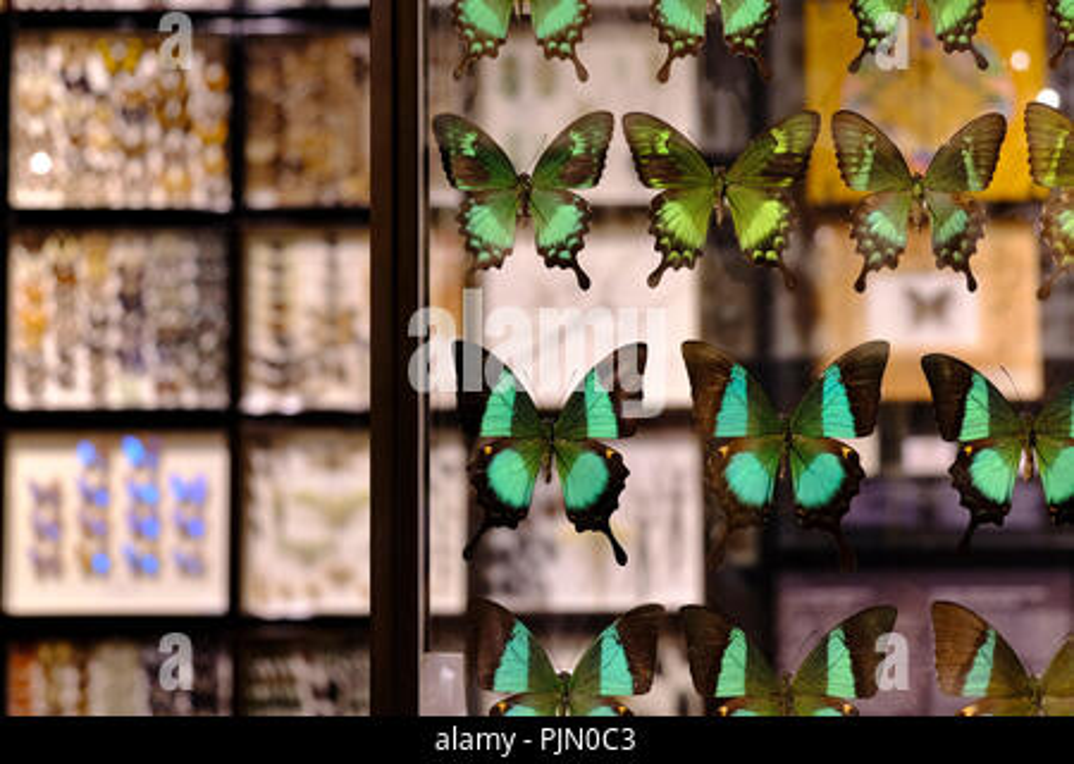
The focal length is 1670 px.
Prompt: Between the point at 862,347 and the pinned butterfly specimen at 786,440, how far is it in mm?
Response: Roughly 57 mm.

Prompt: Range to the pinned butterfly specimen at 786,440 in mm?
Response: Roughly 784 mm.

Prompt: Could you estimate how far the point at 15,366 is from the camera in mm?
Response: Roughly 1164 mm.

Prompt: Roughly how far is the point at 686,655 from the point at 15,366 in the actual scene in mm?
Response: Roughly 592 mm.

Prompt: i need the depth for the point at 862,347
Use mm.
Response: Roughly 784 mm.

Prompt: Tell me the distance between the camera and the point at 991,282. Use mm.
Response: Roughly 794 mm.

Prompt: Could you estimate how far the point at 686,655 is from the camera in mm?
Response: Roughly 788 mm.

